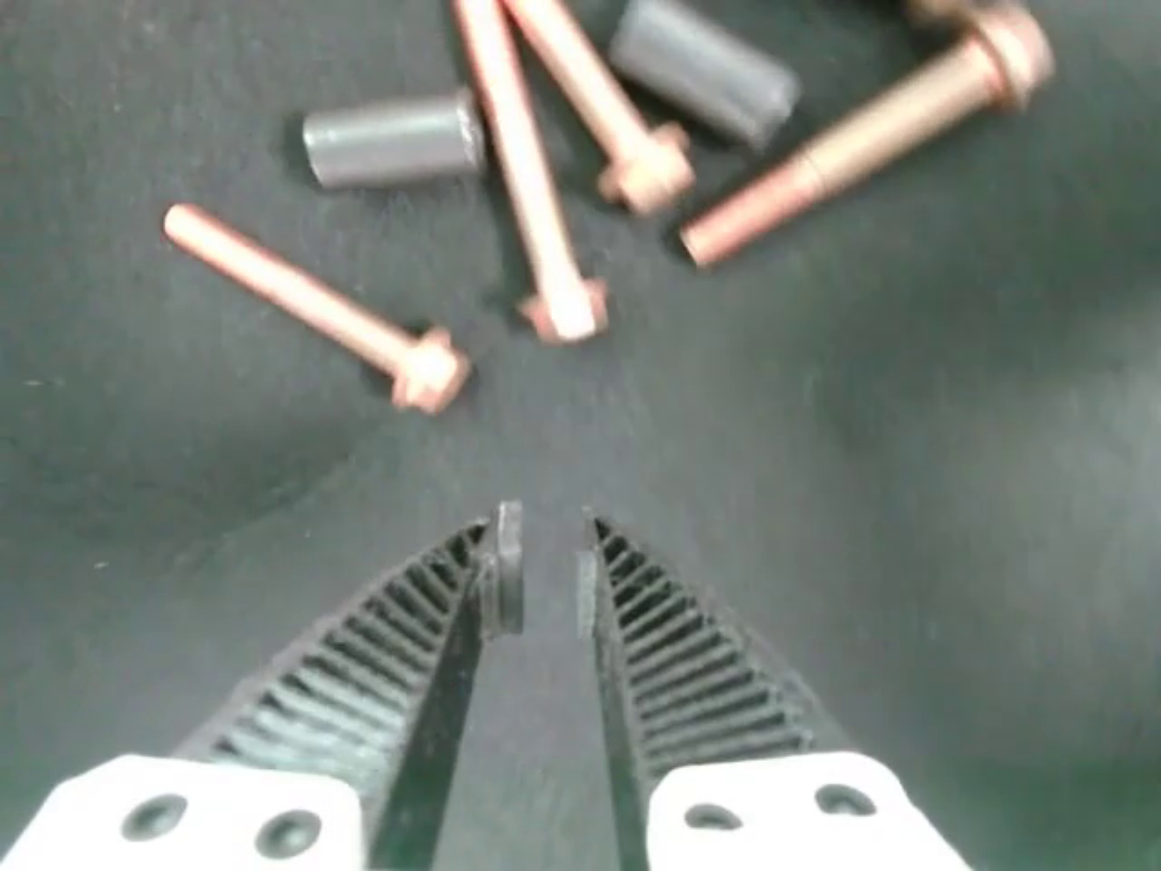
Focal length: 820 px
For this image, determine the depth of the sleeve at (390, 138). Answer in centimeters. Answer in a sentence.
From the viewpoint of this photo, the sleeve at (390, 138) is 16.8 cm away.
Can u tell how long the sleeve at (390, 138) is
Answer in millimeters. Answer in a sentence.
At full length, the sleeve at (390, 138) measures close to 36 mm.
